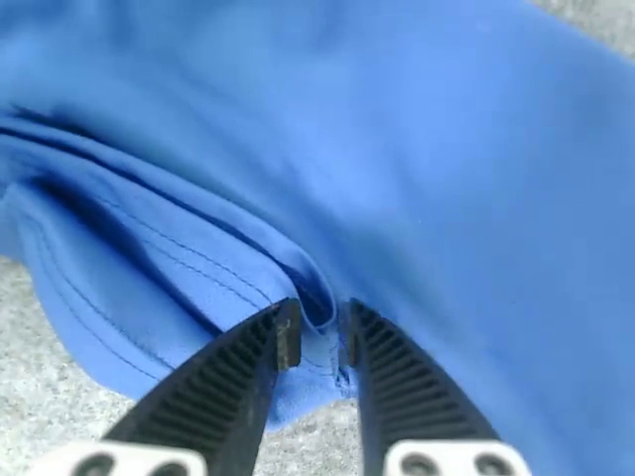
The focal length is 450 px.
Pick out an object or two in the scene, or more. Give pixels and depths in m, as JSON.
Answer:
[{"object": "blue shirt", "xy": [446, 149], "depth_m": 0.137}]

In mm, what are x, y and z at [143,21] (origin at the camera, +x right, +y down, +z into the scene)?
(-48, -57, 118)

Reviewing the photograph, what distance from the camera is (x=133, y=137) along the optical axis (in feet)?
0.412

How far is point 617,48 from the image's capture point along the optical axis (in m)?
0.143

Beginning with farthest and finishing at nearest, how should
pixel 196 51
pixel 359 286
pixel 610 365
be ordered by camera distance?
pixel 610 365
pixel 359 286
pixel 196 51

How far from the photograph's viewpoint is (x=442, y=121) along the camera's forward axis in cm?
13.5

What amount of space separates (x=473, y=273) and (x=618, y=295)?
0.059 metres

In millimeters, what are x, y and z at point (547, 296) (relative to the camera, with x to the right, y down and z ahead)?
(74, 19, 151)

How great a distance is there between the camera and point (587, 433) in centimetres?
16.3

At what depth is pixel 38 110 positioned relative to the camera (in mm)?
120

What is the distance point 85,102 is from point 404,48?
0.292 feet

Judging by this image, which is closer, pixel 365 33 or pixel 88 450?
pixel 88 450

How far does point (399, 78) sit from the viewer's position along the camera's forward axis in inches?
5.13

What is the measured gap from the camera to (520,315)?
0.151 meters

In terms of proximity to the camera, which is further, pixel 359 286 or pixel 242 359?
pixel 359 286

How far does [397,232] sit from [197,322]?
0.067m

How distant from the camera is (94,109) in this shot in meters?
0.122

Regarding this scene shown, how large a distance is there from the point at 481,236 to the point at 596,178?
0.133 feet
